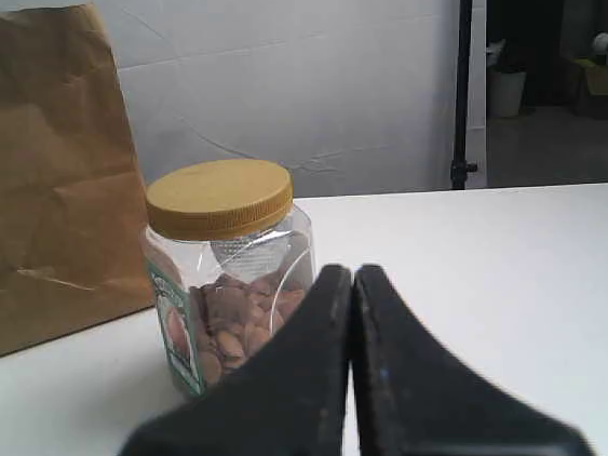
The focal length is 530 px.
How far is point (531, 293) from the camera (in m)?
0.482
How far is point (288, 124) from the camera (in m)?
0.906
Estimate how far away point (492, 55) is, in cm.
311.5
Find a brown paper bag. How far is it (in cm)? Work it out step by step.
Position in the image: (61, 171)
Opposite edges: (77, 5), (77, 331)
Apparent span = 331 − 5 = 326 px
True span ≈ 27.0 cm
Depth = focal length × true span ÷ apparent span = 530 × 27.0 ÷ 326 = 43.9 cm
